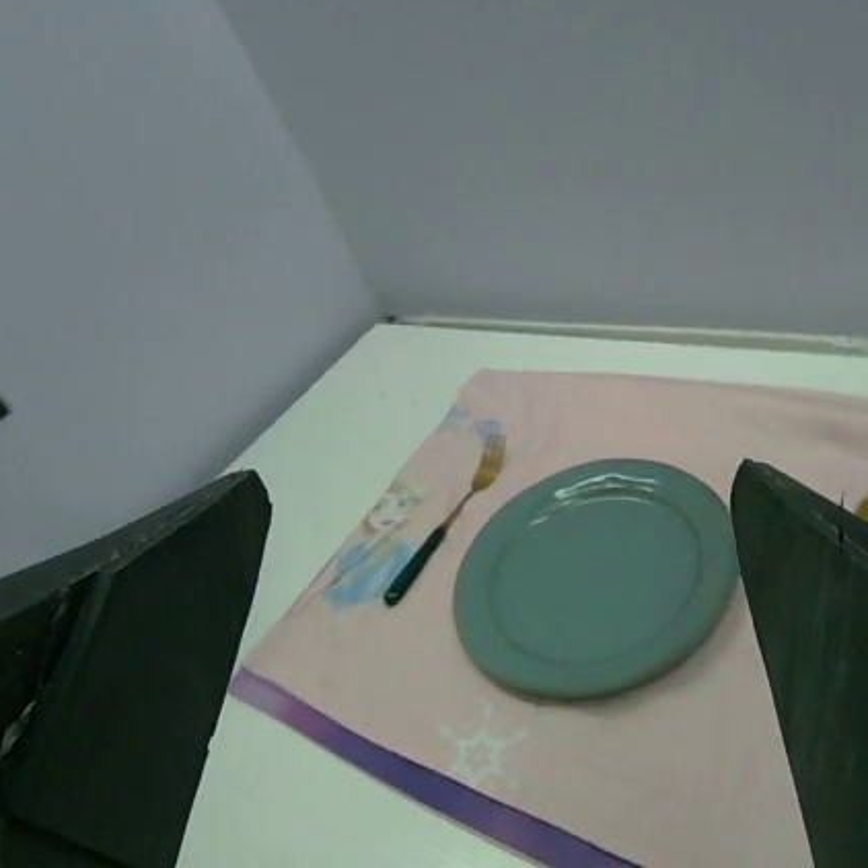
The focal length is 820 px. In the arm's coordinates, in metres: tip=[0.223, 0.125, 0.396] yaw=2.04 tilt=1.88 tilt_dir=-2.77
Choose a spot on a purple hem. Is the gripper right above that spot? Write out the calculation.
Purple hem: at (492, 817)
Spot straight below the gripper: below the image
Gap right in the image ≈ -0.140 m
Gap up in the image ≈ 0.163 m
Image right, in the arm's axes = (cos(yaw), sin(yaw)) = (cos(2.04), sin(2.04)) = (-0.452, 0.892)
Image up, in the arm's axes = (-sin(yaw), cos(yaw)) = (-0.892, -0.452)
Move = gap right × image right + gap up × image up = -0.140 × (-0.452, 0.892) + 0.163 × (-0.892, -0.452) = (-0.082, -0.199) m
Target = tip + move = (0.223, 0.125) + (-0.082, -0.199) = (0.141, -0.074) m
Distance to move = √((-0.082)² + (-0.199)²) = 0.215 m
Lined up (within 0.02 m)? 0.215 ≥ 0.02, so no
